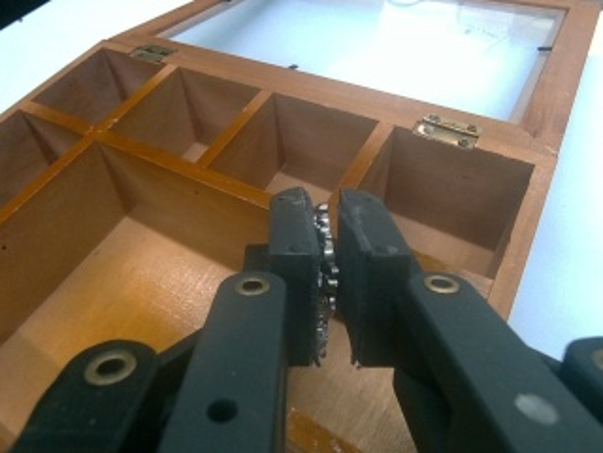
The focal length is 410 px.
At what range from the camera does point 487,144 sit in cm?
16.5

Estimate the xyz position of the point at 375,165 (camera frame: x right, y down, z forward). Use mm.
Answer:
(31, -26, 172)

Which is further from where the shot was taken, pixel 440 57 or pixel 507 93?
pixel 440 57

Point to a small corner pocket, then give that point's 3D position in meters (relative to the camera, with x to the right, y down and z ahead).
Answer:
(449, 199), at (0.068, -0.013, 0.189)

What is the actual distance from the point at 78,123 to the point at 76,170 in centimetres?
2.8

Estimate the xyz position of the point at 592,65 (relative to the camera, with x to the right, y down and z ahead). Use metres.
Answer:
(0.192, -0.106, 0.272)

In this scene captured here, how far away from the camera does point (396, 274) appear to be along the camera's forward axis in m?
0.079

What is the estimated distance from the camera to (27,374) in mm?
178

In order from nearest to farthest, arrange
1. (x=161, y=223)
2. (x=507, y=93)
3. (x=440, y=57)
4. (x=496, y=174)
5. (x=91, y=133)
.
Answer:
1. (x=496, y=174)
2. (x=91, y=133)
3. (x=161, y=223)
4. (x=507, y=93)
5. (x=440, y=57)

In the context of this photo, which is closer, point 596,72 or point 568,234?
point 568,234

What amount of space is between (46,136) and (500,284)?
0.773 feet

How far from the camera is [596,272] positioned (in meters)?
0.184

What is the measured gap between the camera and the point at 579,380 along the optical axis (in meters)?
0.056

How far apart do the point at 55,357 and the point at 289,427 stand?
0.423 ft

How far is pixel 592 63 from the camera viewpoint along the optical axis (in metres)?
0.273

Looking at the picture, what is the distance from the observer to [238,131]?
18.6cm

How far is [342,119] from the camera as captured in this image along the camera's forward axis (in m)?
0.190

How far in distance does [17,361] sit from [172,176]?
11.0 cm
